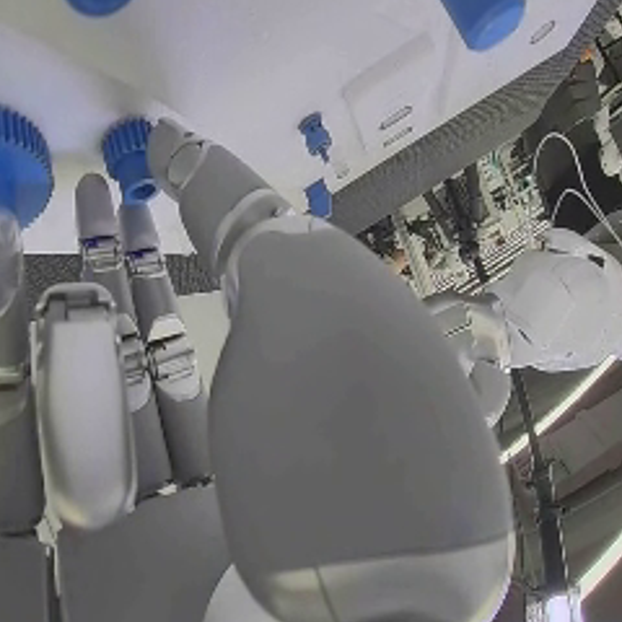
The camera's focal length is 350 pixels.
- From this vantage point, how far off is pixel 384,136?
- Pixel 384,136 sits about 242 mm away.
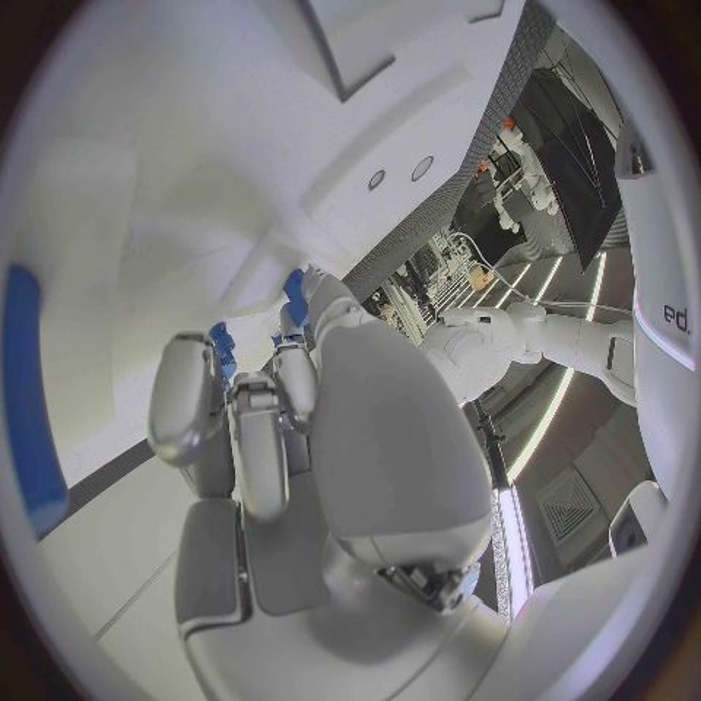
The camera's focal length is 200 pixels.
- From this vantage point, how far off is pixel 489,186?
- Pixel 489,186 sits about 1383 mm away.
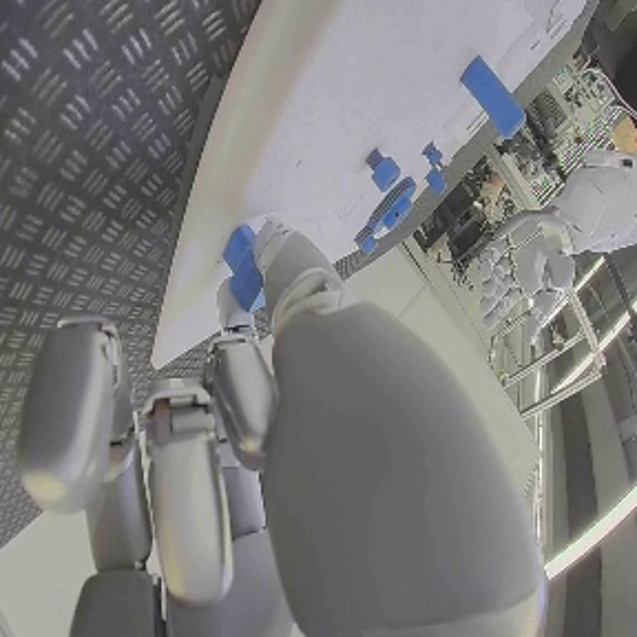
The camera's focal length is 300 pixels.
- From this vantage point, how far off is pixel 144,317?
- Pixel 144,317 sits about 136 mm away.
